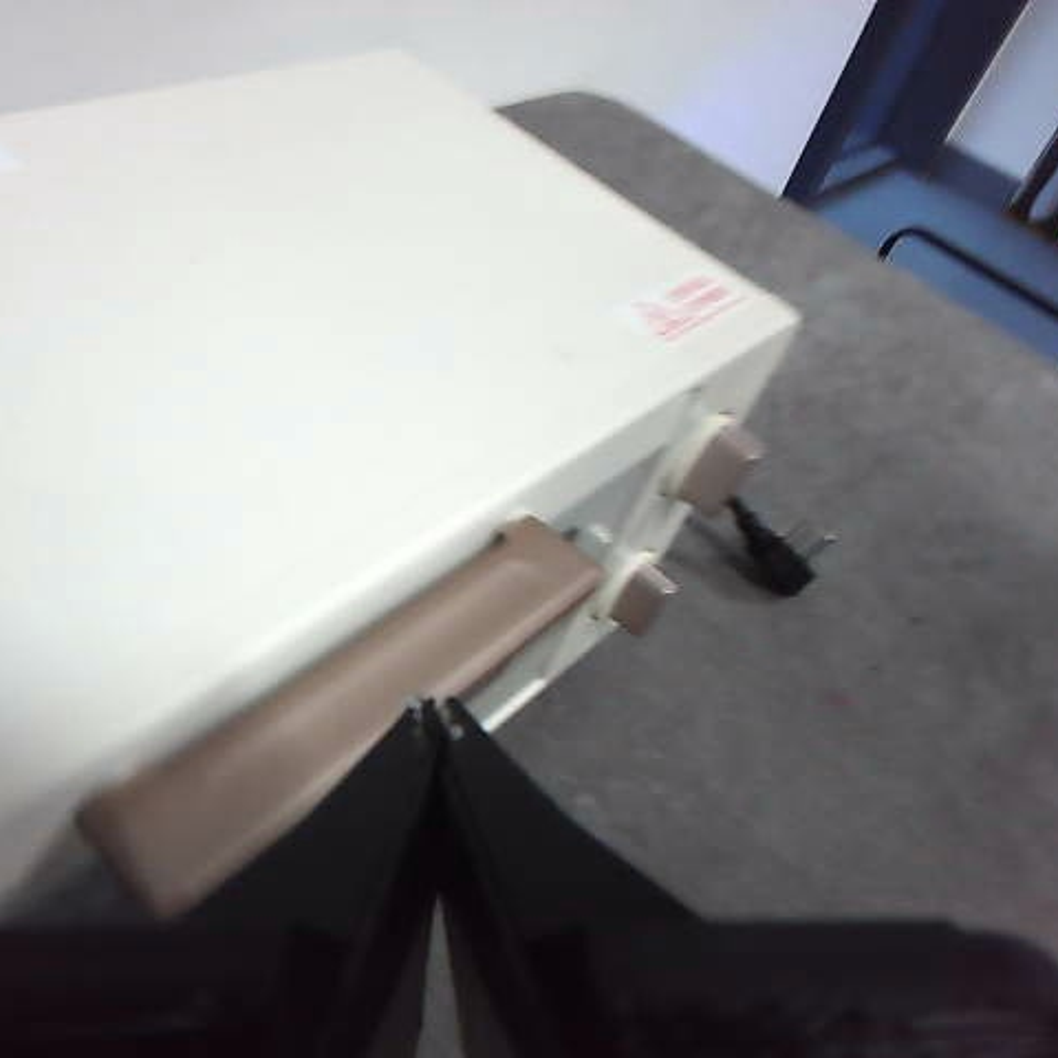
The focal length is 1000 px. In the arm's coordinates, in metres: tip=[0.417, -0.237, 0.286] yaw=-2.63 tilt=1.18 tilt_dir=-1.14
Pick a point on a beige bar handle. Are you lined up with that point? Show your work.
Beige bar handle: at (181, 825)
Spot straight below the gripper: (369, 985)
Error right in the picture ≈ -0.036 m
Error up in the picture ≈ 0.032 m
Picture right, in the arm's axes = (cos(yaw), sin(yaw)) = (cos(-2.63), sin(-2.63)) = (-0.872, -0.490)
Picture up, in the arm's axes = (-sin(yaw), cos(yaw)) = (0.490, -0.872)
Move = error right × picture right + error up × picture up = -0.036 × (-0.872, -0.490) + 0.032 × (0.490, -0.872) = (0.047, -0.010) m
New position = tip + move = (0.417, -0.237) + (0.047, -0.010) = (0.464, -0.247) m
Length of the move = √(0.047² + (-0.010)²) = 0.048 m
Lined up (within 0.02 m)? 0.048 ≥ 0.02, so no
